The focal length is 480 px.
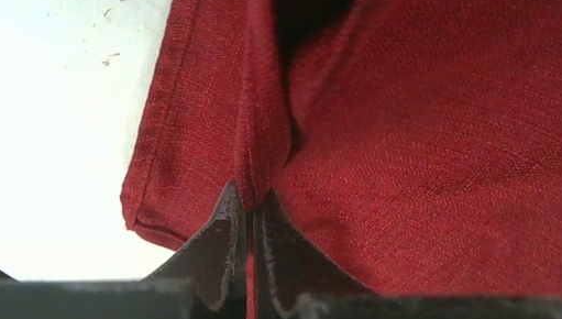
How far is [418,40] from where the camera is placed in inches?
5.47

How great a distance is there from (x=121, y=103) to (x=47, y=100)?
0.044m

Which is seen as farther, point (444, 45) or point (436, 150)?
point (436, 150)

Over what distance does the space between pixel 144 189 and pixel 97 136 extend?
3.4 cm

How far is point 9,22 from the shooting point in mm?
195

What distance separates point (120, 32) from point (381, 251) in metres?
0.136

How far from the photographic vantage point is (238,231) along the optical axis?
101 millimetres

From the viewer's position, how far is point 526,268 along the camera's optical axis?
18.2 cm

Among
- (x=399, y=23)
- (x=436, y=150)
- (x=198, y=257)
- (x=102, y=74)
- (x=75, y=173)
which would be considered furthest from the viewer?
(x=75, y=173)

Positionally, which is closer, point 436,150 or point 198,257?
point 198,257

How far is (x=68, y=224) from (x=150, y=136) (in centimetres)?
11.6

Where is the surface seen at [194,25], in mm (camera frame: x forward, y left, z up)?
(163, 31, 47)

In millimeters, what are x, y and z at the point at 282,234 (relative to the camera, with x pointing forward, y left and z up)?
(98, 0, -15)

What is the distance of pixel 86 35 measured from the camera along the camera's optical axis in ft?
0.608

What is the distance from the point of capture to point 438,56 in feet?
0.463

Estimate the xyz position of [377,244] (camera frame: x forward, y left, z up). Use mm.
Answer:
(195, -39, -34)

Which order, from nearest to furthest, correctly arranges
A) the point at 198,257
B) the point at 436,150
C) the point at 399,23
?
1. the point at 198,257
2. the point at 399,23
3. the point at 436,150

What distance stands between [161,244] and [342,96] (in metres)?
0.139

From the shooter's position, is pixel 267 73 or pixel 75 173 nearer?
pixel 267 73

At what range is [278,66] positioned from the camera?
0.149 m

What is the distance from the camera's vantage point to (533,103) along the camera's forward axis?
142 millimetres

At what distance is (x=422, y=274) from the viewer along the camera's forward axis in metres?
0.200

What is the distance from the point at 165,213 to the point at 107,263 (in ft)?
0.284
